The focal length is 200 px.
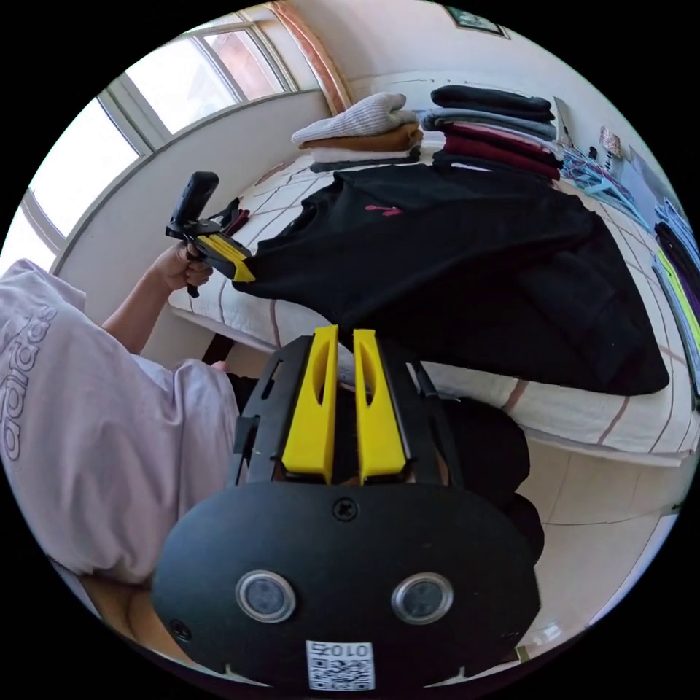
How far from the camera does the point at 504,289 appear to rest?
0.636ft

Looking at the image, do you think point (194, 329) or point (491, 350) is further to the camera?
point (194, 329)

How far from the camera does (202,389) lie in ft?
0.89

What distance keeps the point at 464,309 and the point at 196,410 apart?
37.7cm

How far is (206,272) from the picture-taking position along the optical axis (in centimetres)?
26.8

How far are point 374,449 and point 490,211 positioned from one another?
37.3cm

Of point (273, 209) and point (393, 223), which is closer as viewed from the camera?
point (393, 223)

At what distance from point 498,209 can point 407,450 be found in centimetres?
38.2

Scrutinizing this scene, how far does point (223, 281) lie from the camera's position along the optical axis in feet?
1.37

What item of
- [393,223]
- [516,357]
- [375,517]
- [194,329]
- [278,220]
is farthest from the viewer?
[194,329]

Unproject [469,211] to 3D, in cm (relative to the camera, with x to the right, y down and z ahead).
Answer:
(18.1, -22.7, 23.5)

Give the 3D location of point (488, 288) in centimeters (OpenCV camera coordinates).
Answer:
(16.0, -8.3, 19.8)

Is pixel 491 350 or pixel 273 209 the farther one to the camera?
pixel 273 209

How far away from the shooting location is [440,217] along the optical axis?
0.24m

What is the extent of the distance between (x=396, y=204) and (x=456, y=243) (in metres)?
0.18

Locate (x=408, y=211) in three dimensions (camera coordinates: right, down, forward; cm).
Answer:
(8.9, -23.1, 26.2)

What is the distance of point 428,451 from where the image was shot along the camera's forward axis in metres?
0.06

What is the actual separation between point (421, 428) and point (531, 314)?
22.8 centimetres

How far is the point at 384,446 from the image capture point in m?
0.07

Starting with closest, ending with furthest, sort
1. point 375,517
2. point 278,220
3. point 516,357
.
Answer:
point 375,517
point 516,357
point 278,220

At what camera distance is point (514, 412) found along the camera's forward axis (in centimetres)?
21.6

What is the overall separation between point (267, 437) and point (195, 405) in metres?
0.28

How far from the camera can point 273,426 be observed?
0.228 ft
